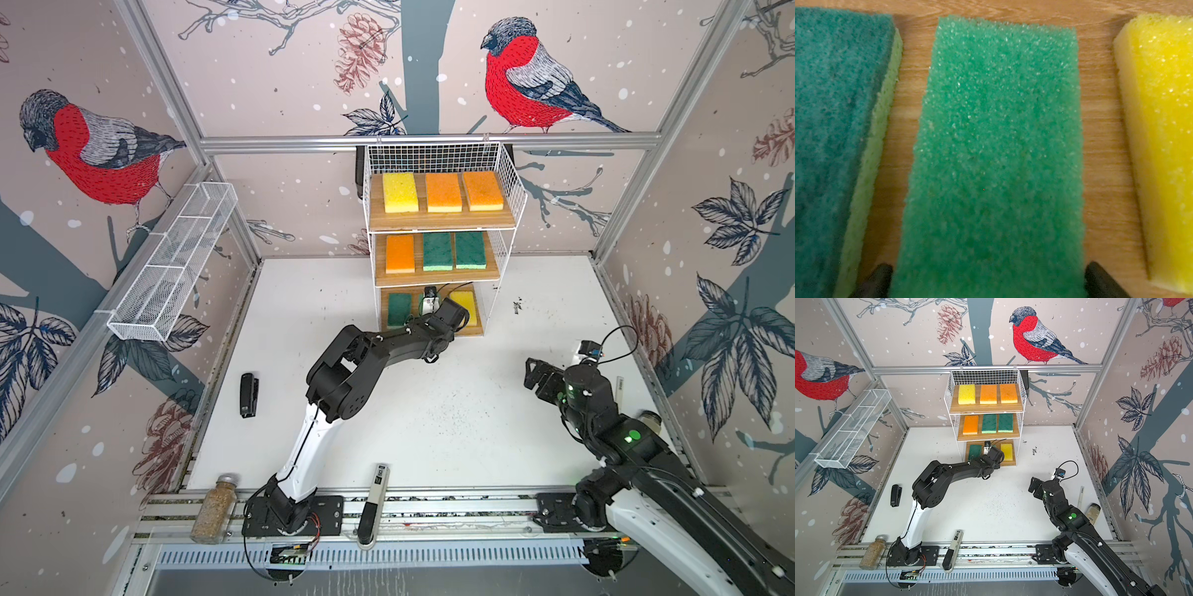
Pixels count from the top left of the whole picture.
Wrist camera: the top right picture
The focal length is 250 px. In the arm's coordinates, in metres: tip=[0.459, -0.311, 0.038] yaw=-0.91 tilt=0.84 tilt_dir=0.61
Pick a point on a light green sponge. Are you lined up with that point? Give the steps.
Light green sponge: at (994, 152)
Where the gripper would land, going straight down: (984, 275)
Error right in the picture ≈ 0.004 m
Error up in the picture ≈ 0.043 m
Picture right, in the arm's axes = (cos(yaw), sin(yaw)) = (cos(-0.91), sin(-0.91)) = (0.614, -0.790)
Picture up, in the arm's axes = (-sin(yaw), cos(yaw)) = (0.790, 0.614)
Move = error right × picture right + error up × picture up = 0.004 × (0.614, -0.790) + 0.043 × (0.790, 0.614) = (0.036, 0.023) m
Target = tip + move = (0.459, -0.311) + (0.036, 0.023) = (0.495, -0.288) m
Length of the move = √(0.036² + 0.023²) = 0.043 m
Lined up (within 0.02 m)? 0.043 ≥ 0.02, so no
